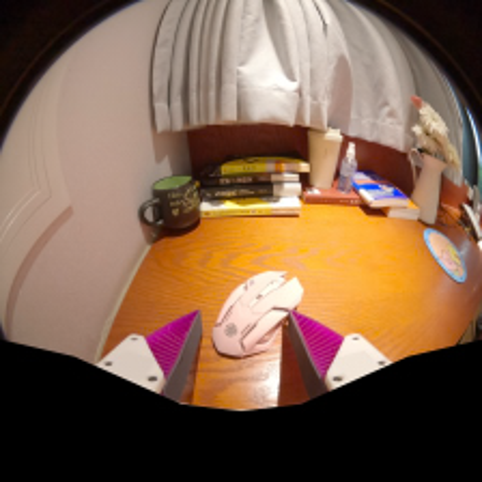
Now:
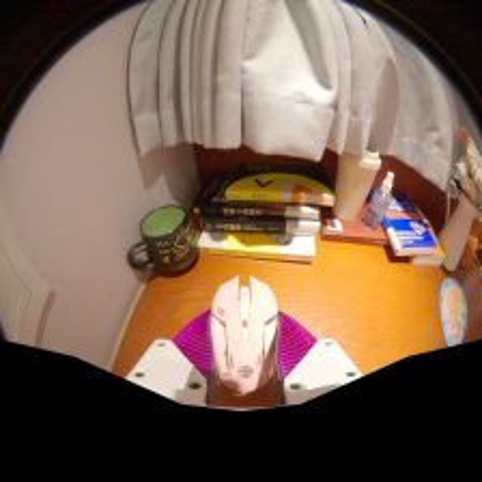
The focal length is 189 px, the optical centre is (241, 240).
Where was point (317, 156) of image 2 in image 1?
[290, 122]
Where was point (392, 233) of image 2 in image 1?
[364, 192]
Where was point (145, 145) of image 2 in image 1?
[160, 124]
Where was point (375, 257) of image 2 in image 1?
[353, 211]
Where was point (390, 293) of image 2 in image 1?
[373, 233]
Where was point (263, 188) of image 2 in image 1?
[251, 163]
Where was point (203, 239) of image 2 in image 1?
[203, 206]
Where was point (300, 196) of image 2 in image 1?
[281, 166]
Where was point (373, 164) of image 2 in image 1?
[336, 137]
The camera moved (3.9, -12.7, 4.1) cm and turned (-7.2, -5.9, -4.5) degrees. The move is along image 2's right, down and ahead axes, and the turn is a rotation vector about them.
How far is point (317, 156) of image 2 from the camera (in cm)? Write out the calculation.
Same point in image 1: (290, 122)
Lens distortion: too large to triangulate
Depth ≈ 19.0 cm
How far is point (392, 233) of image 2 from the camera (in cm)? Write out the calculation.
Same point in image 1: (364, 192)
Lens distortion: too large to triangulate
Depth ≈ 29.9 cm
